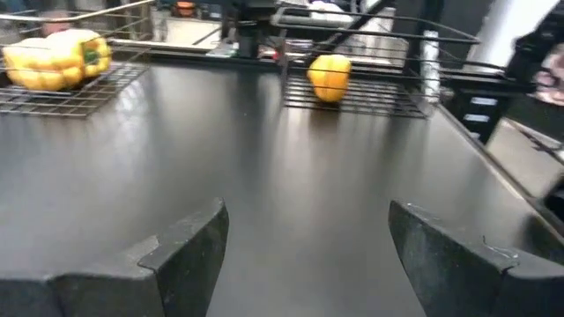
[request] please estimate depth for the spot at (281, 75)
Answer in millimetres.
[reply] 579 mm
[request] How far is the spot at (491, 246) from the spot at (137, 224)? Answer in millimetres.
[reply] 242 mm
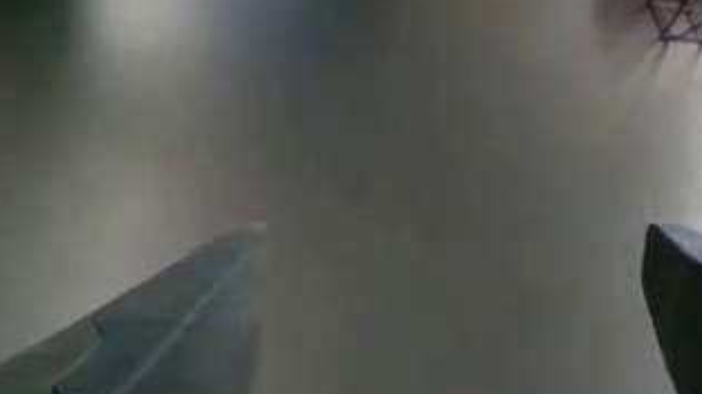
[request] please estimate depth for the spot at (604, 61)
Answer in millimetres.
[reply] 408 mm
[request] How far is the spot at (111, 50) from the spot at (606, 151)? Answer in millimetres.
[reply] 250 mm
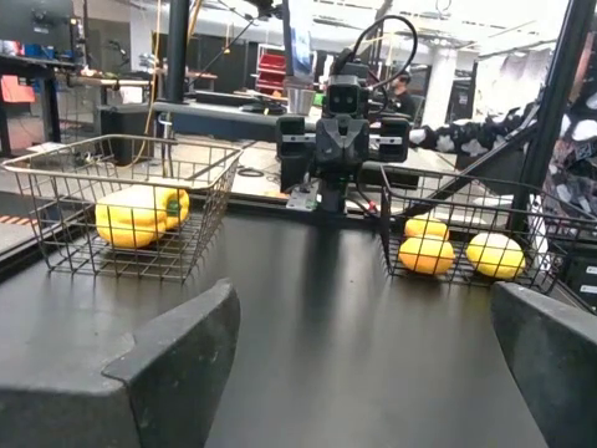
[request] please estimate depth for the spot at (0, 131)
Answer in millimetres.
[reply] 3878 mm
[request] How far is the spot at (229, 397) from the spot at (261, 234)? Answer in millimetres.
[reply] 358 mm
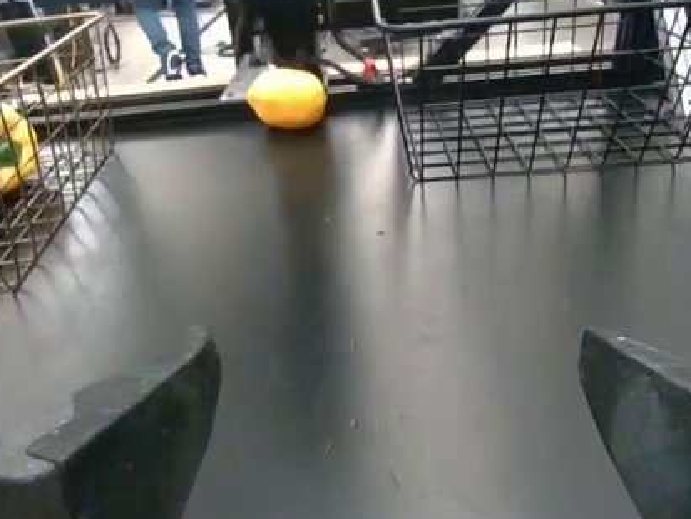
[request] please estimate depth for the spot at (551, 466)
Answer in millimetres.
[reply] 220 mm
[request] How far is the spot at (460, 431) from the spot at (402, 377)? Answer in millimetres.
[reply] 40 mm
